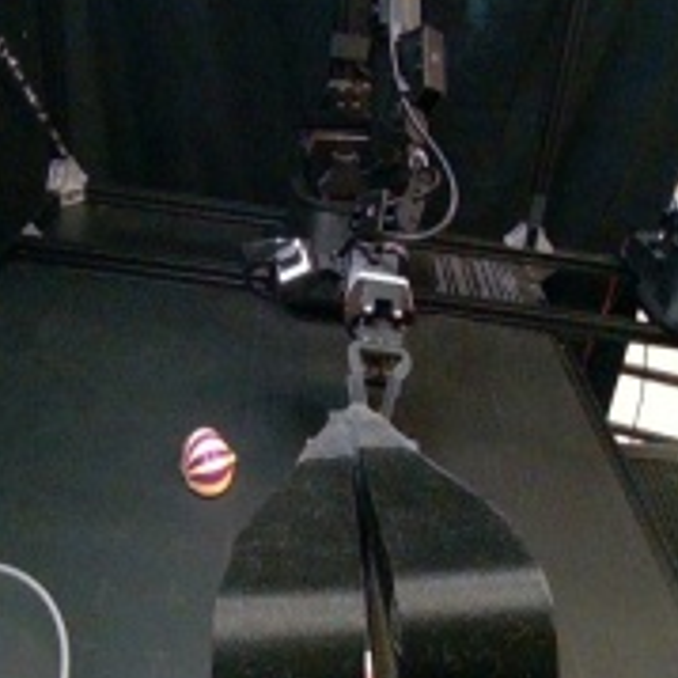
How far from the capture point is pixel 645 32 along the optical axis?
0.797m

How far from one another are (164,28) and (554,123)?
0.555 meters

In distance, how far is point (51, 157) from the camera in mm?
803

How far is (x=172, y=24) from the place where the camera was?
2.650 ft

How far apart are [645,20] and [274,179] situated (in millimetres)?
535

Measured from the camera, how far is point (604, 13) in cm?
78.9

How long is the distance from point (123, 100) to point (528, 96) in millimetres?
580

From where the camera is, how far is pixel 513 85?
32.53 inches

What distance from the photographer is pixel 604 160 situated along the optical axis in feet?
2.800

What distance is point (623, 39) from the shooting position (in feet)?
2.647

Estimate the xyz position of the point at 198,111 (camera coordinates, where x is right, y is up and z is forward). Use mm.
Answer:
(-203, 246, 845)

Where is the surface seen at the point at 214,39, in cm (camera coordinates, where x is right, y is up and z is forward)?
(-17.5, 31.3, 81.3)

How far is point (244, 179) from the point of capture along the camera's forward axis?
2.870 ft

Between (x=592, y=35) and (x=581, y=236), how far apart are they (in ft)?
0.700

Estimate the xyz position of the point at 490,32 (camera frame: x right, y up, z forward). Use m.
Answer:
(0.207, 0.314, 0.805)

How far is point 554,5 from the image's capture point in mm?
790
